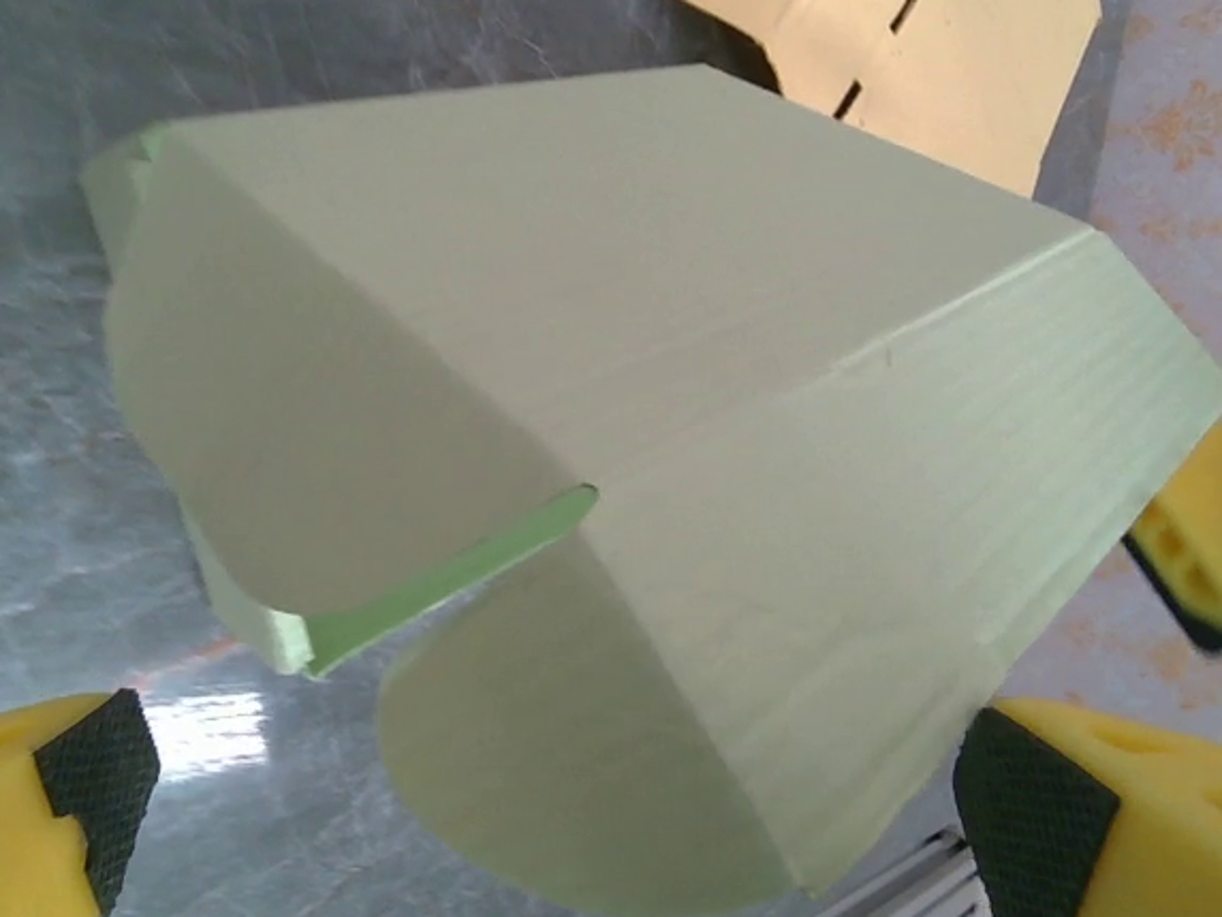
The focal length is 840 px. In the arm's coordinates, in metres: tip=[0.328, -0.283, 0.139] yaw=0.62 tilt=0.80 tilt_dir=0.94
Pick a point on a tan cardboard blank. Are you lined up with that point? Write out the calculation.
Tan cardboard blank: pixel (928, 26)
Where the gripper would land if lowered straight down: (555, 736)
Error right in the image ≈ 0.274 m
Error up in the image ≈ 0.127 m
Image right, in the arm's axes = (cos(yaw), sin(yaw)) = (cos(0.62), sin(0.62)) = (0.814, 0.581)
Image up, in the arm's axes = (-sin(yaw), cos(yaw)) = (-0.581, 0.814)
Move = error right · image right + error up · image up = 0.274 · (0.814, 0.581) + 0.127 · (-0.581, 0.814) = (0.149, 0.263) m
Target = tip + move = (0.328, -0.283) + (0.149, 0.263) = (0.477, -0.020) m
Length of the move = √(0.149² + 0.263²) = 0.302 m
Lined up (within 0.02 m)? 0.302 ≥ 0.02, so no
